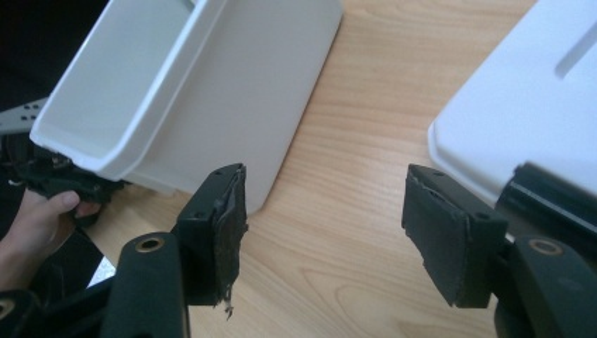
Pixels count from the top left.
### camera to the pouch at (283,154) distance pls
Not in frame.

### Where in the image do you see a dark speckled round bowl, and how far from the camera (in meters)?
No dark speckled round bowl in this image.

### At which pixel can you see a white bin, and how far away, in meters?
(233,90), 0.198 metres

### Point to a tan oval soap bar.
No tan oval soap bar in view.

